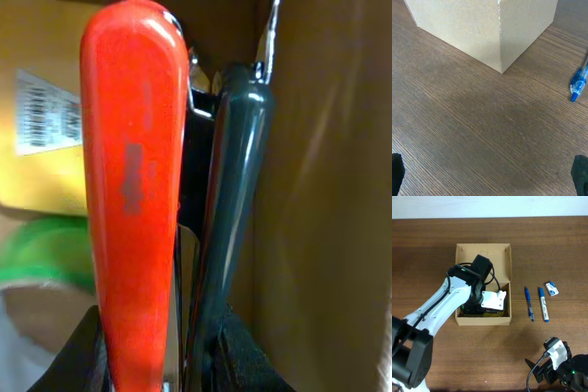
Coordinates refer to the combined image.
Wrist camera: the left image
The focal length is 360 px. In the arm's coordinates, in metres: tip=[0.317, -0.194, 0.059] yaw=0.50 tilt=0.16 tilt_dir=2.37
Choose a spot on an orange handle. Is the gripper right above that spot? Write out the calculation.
Orange handle: at (131, 164)
Going straight down, the gripper lands at: (160, 321)
Error right in the picture ≈ -0.004 m
Error up in the picture ≈ 0.049 m
Picture right, in the arm's axes = (cos(yaw), sin(yaw)) = (cos(0.50), sin(0.50)) = (0.878, 0.479)
Picture up, in the arm's axes = (-sin(yaw), cos(yaw)) = (-0.479, 0.878)
Move = error right × picture right + error up × picture up = -0.004 × (0.878, 0.479) + 0.049 × (-0.479, 0.878) = (-0.027, 0.041) m
Goal = tip + move = (0.317, -0.194) + (-0.027, 0.041) = (0.290, -0.153) m
Distance to move = √((-0.027)² + 0.041²) = 0.049 m
Lined up (within 0.02 m)? 0.049 ≥ 0.02, so no
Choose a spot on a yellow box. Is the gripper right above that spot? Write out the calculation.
Yellow box: at (32, 186)
Going straight down, the gripper lands at: (160, 321)
Error right in the picture ≈ -0.054 m
Error up in the picture ≈ 0.022 m
Picture right, in the arm's axes = (cos(yaw), sin(yaw)) = (cos(0.50), sin(0.50)) = (0.878, 0.479)
Picture up, in the arm's axes = (-sin(yaw), cos(yaw)) = (-0.479, 0.878)
Move = error right × picture right + error up × picture up = -0.054 × (0.878, 0.479) + 0.022 × (-0.479, 0.878) = (-0.058, -0.007) m
Goal = tip + move = (0.317, -0.194) + (-0.058, -0.007) = (0.259, -0.201) m
Distance to move = √((-0.058)² + (-0.007)²) = 0.058 m
Lined up (within 0.02 m)? 0.058 ≥ 0.02, so no
